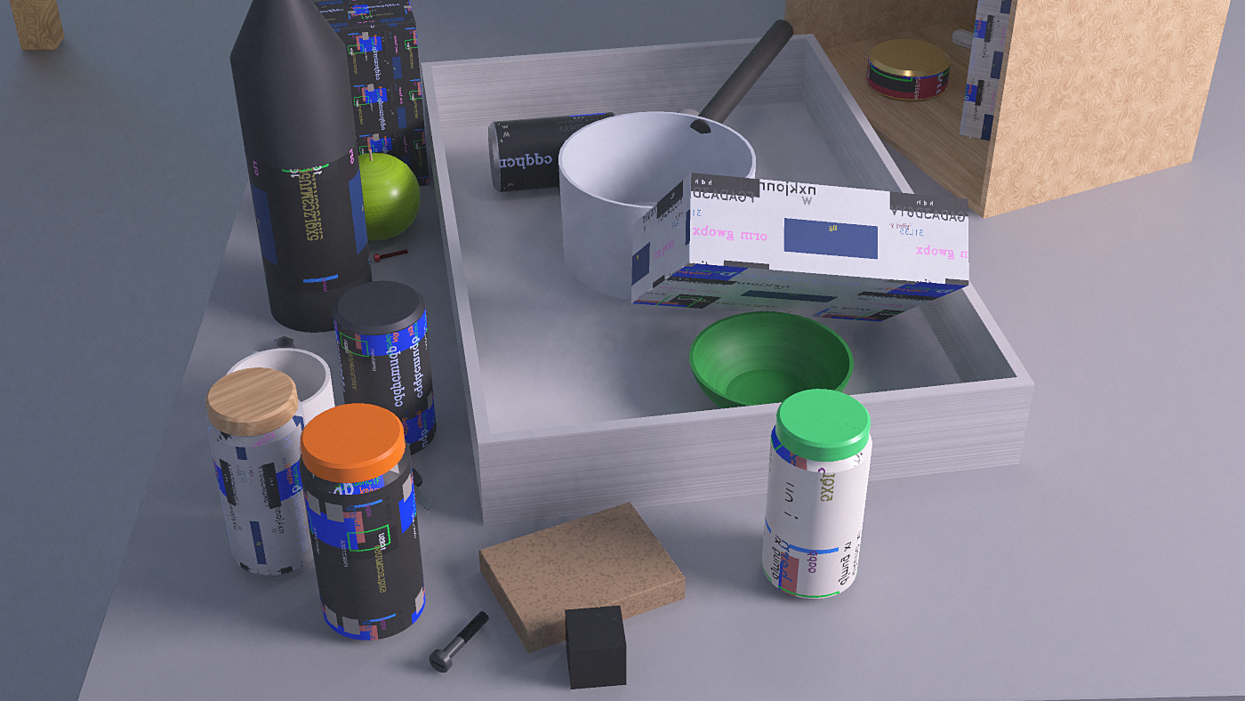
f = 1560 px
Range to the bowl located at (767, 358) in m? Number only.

1.250

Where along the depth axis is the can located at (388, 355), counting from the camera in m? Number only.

1.107

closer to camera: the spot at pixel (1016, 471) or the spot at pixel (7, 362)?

spot at pixel (1016, 471)

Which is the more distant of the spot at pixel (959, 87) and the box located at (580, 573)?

spot at pixel (959, 87)

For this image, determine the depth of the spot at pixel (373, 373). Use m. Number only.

1.115

